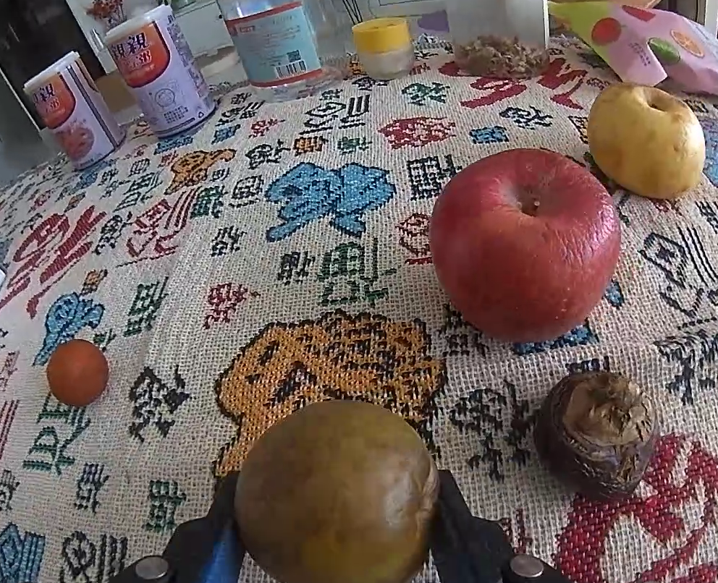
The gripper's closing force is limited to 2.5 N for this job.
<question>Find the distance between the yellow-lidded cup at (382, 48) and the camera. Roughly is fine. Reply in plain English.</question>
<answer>Judging by eye, the yellow-lidded cup at (382, 48) is 322 millimeters from the camera.</answer>
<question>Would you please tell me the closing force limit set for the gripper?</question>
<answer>The gripper's closing force is limited to 2.5 N.</answer>
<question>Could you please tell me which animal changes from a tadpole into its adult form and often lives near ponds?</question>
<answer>A frog starts life as a tadpole and often lives near ponds.</answer>
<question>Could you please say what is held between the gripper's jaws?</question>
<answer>A green-brown round fruit</answer>
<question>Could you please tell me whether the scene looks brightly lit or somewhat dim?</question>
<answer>Somewhat dim</answer>
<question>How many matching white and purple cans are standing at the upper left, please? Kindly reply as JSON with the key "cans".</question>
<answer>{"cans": 2}</answer>
